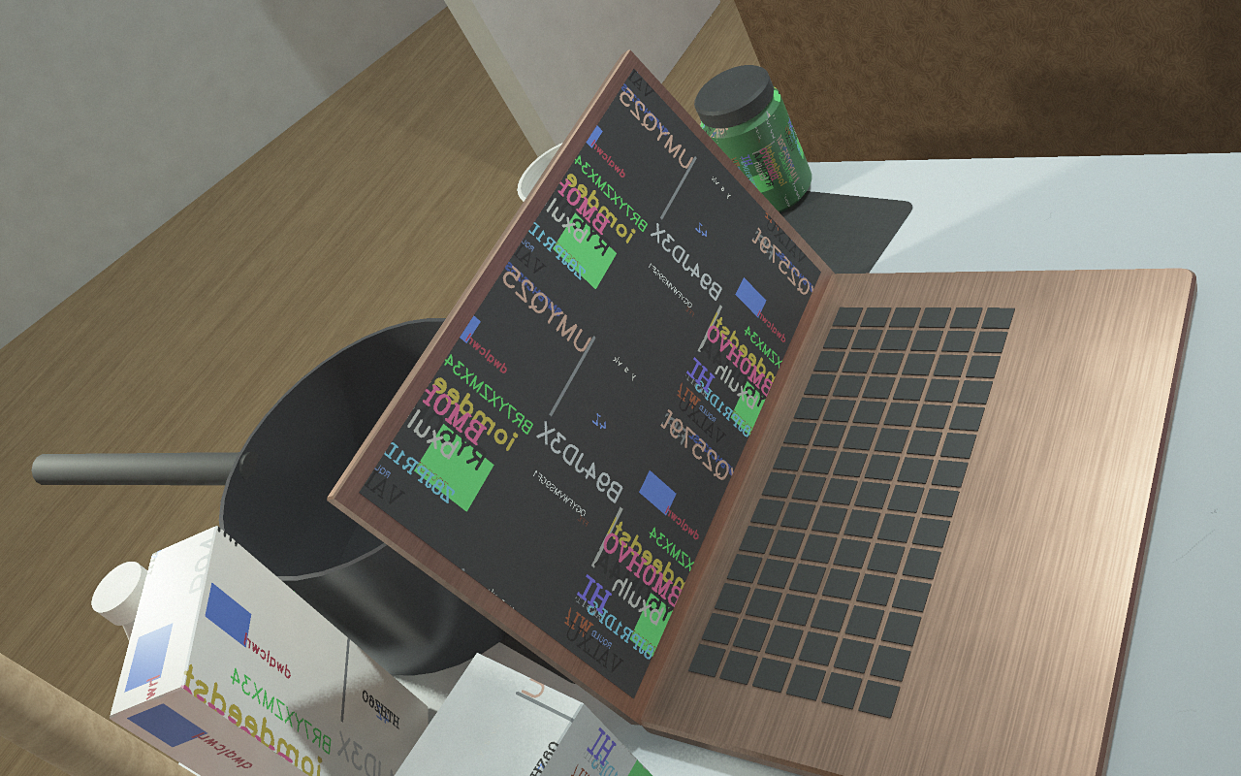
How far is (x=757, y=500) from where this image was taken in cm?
62.7

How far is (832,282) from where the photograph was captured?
722mm

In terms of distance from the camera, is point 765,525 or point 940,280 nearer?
point 765,525

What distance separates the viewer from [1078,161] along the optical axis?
2.349ft

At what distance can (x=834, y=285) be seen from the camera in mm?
720

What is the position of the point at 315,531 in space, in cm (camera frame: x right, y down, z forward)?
(-21.0, 9.9, 74.7)

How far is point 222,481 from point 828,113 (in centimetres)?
76.4

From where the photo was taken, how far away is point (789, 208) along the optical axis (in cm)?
81.6

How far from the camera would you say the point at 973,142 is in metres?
1.11

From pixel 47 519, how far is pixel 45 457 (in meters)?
2.19

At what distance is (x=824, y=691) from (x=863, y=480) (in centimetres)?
12.7

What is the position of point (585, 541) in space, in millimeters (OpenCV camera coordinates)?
(-18, 80, 562)

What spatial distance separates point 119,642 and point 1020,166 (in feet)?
6.82

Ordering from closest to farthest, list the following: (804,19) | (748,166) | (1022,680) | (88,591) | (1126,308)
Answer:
(1022,680), (1126,308), (748,166), (804,19), (88,591)

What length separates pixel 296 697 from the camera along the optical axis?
0.53m

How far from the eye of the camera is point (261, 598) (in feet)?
1.75

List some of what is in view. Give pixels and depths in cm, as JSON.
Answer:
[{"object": "jar", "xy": [755, 132], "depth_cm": 76.4}, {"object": "box", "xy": [254, 675], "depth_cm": 50.4}]

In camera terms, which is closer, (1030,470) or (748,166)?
(1030,470)
